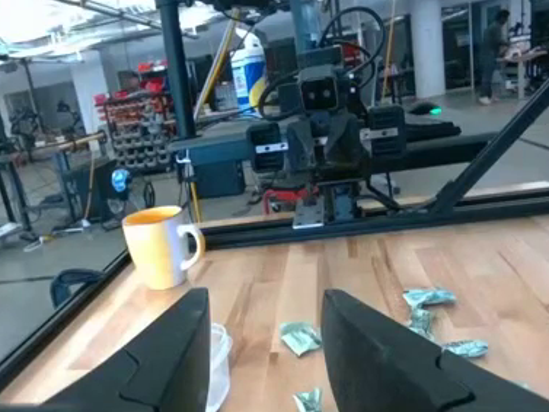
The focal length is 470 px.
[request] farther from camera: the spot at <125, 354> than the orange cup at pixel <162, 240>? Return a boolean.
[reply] False
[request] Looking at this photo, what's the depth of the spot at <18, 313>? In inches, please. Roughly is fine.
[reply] 88 in
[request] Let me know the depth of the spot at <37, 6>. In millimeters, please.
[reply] 3733 mm
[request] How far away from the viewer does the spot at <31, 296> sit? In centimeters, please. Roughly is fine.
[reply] 240 cm
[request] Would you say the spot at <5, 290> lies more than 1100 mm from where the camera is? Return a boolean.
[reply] True
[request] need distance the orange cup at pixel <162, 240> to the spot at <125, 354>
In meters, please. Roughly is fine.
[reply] 0.45 m
